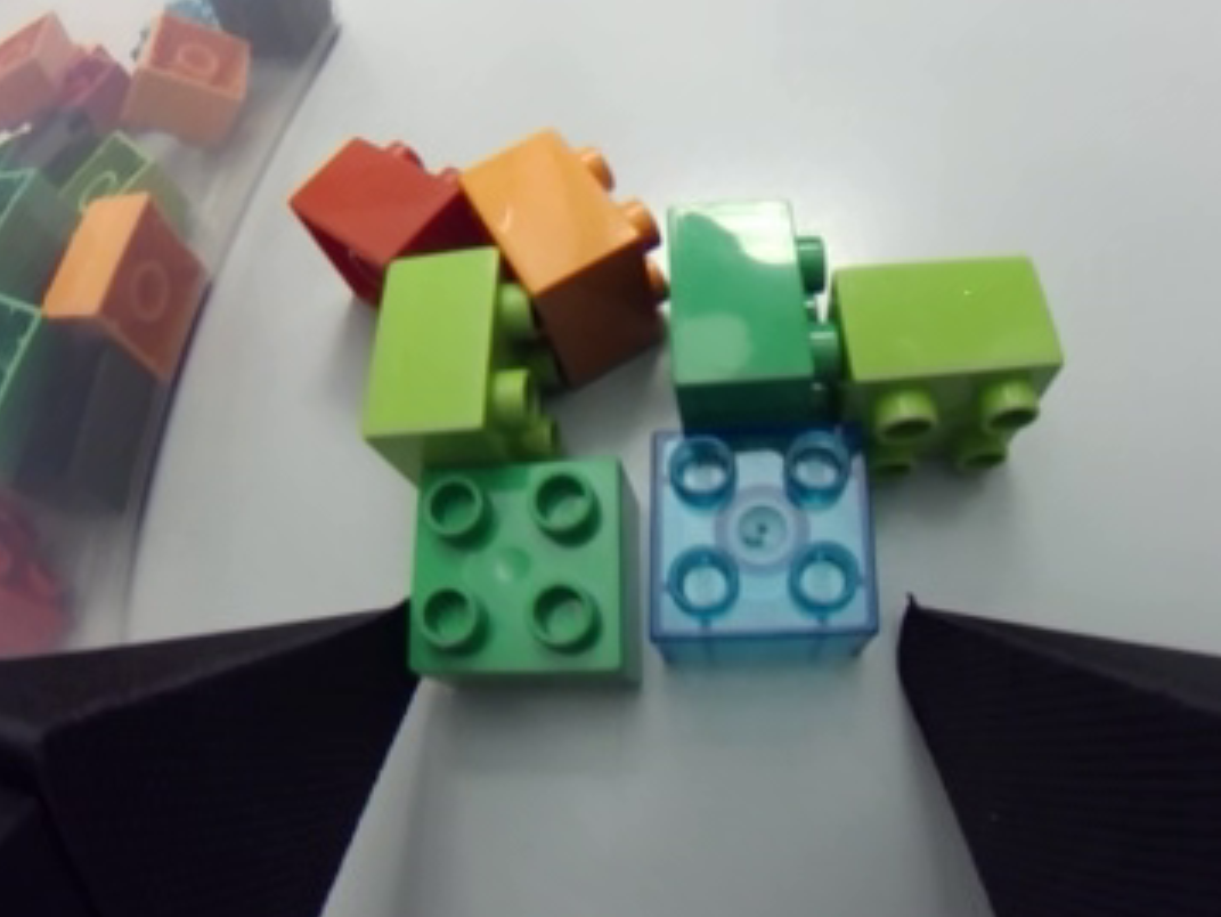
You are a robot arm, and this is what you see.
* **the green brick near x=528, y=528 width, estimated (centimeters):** 3.2
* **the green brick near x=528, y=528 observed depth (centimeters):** 10.9
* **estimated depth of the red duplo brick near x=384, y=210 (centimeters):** 12.4
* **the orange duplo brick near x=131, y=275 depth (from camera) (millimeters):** 130
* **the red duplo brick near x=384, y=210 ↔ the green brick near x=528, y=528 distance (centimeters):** 6.1
